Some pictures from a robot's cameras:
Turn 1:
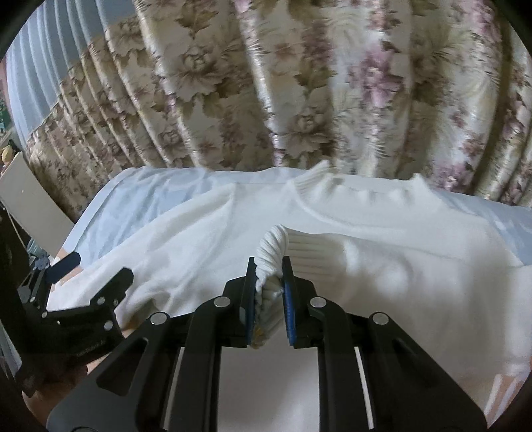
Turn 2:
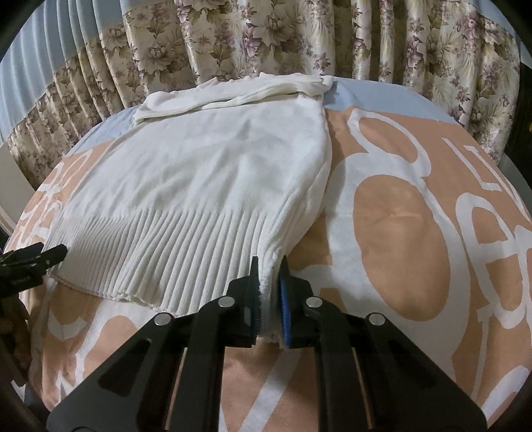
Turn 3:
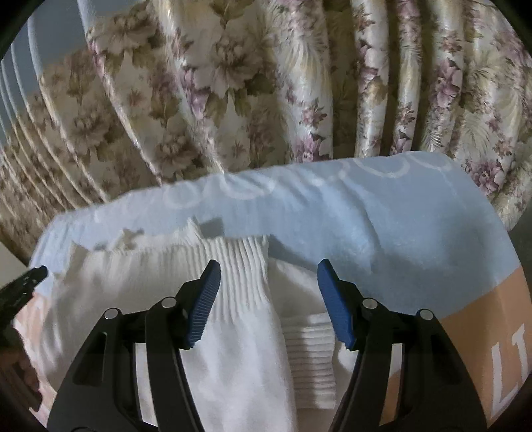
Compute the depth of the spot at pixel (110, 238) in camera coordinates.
0.260 m
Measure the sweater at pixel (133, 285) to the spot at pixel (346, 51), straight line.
0.548 m
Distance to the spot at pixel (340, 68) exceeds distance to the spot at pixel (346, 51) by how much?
0.057 m
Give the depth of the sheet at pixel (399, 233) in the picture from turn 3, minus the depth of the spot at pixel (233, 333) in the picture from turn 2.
0.120 m
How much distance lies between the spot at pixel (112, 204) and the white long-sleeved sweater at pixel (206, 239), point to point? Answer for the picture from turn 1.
0.248 m
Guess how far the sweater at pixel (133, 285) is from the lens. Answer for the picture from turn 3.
0.185 m
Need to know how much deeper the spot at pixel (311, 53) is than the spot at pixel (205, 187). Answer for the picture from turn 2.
0.320 m
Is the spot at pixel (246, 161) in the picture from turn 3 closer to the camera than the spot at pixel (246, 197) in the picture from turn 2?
Nope
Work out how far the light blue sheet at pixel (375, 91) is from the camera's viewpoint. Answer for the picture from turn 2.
0.330 m
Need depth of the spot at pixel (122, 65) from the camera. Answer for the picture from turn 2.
0.531 m
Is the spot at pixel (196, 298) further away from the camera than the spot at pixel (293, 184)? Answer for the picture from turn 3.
Nope
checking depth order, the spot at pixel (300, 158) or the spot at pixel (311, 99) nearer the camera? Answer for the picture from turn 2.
The spot at pixel (300, 158)
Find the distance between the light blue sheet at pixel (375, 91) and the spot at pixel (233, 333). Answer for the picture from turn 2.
0.466 m
